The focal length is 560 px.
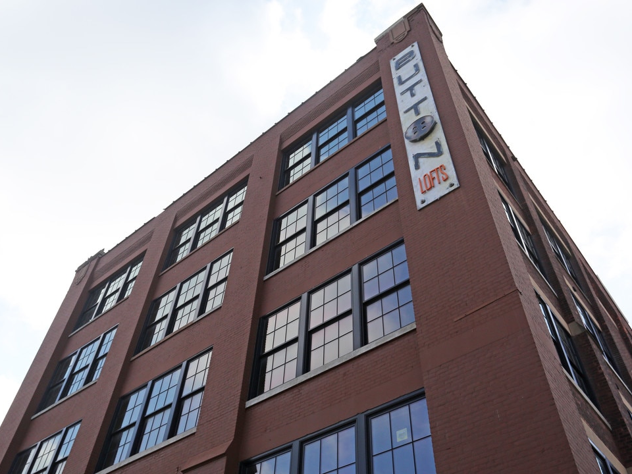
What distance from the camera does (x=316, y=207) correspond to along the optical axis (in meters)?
16.1

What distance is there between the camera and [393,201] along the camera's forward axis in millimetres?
13203

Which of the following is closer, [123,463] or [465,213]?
[465,213]

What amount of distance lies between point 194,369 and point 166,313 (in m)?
4.49

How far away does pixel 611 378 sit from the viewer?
41.2ft

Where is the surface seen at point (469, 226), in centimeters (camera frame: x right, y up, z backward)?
(293, 21, -1066)

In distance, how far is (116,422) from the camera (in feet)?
53.7

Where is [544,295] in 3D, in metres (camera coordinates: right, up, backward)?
(4.89, -1.25, -11.98)

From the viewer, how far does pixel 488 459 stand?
25.0ft

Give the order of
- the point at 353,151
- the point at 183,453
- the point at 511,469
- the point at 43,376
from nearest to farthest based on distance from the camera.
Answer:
the point at 511,469, the point at 183,453, the point at 353,151, the point at 43,376

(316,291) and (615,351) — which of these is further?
(615,351)

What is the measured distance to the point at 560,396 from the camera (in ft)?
26.5

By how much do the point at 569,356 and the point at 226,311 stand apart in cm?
848

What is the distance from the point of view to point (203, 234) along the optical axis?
832 inches

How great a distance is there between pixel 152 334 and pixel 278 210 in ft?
20.0

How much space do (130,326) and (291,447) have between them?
1042 cm

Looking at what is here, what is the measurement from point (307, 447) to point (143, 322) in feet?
34.8

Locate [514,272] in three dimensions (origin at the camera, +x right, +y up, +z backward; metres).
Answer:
(3.42, -0.62, -9.63)

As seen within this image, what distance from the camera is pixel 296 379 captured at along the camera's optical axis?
11578 mm

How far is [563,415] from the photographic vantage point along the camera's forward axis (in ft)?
25.2

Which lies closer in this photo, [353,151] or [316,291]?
[316,291]

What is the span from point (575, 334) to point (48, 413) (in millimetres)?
17238

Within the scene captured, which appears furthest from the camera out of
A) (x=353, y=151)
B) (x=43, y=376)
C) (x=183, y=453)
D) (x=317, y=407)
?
(x=43, y=376)
